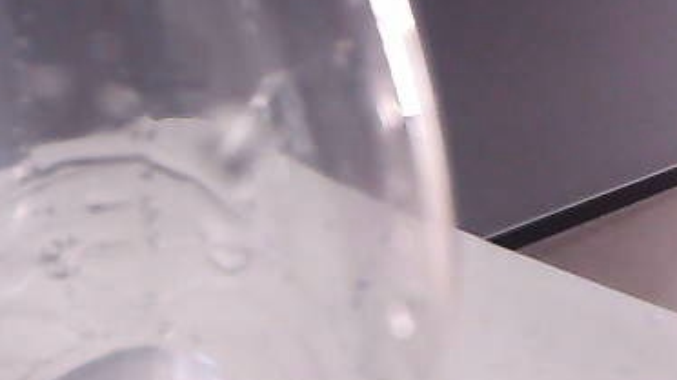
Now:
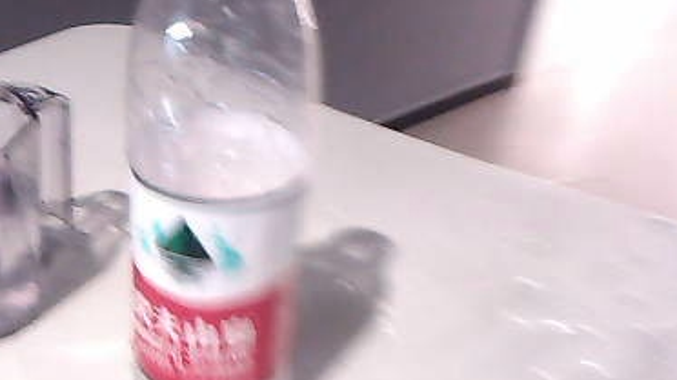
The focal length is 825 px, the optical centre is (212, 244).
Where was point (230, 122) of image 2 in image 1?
out of view
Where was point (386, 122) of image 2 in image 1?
[565, 210]
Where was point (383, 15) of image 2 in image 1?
[559, 88]
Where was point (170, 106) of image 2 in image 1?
out of view
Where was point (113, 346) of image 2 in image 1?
out of view
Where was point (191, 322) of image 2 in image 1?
out of view
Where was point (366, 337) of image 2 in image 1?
out of view
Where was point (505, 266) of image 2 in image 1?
out of view
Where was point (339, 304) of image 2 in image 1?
out of view
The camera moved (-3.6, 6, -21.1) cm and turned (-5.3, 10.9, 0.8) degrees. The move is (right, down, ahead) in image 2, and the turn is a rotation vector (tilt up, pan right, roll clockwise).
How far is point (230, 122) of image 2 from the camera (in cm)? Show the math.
Same point in image 1: out of view, so can't triangulate
Depth ~ 25.1 cm
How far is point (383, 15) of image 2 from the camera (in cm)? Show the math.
Same point in image 1: (559, 88)
Lens distortion: small
Corrected for the turn = (559, 88) rotated by (5.3, -10.9, -0.8) degrees = (389, 15)
Shift in x = 389 - 383 = 6 px, too small to triangulate
Depth ~ 206.1 cm
